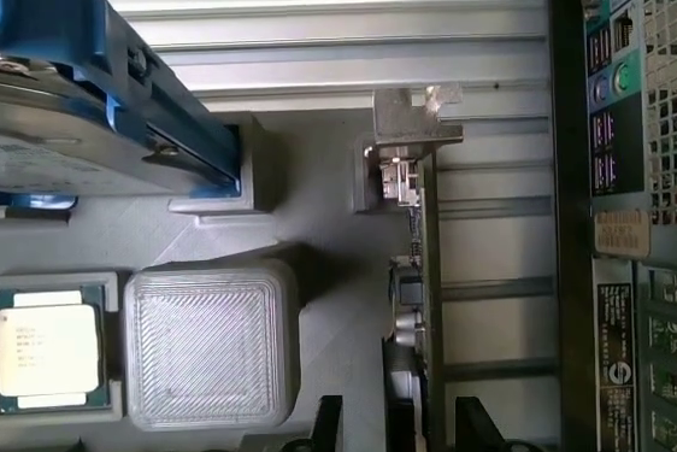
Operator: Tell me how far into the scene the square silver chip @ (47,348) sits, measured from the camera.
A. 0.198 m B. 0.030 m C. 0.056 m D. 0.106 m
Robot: A
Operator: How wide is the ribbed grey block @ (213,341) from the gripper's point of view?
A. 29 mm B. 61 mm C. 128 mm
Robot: A
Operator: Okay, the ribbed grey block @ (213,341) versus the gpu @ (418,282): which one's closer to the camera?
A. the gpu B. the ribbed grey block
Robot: B
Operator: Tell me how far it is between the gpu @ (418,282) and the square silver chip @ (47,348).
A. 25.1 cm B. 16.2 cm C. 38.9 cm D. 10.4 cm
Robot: B
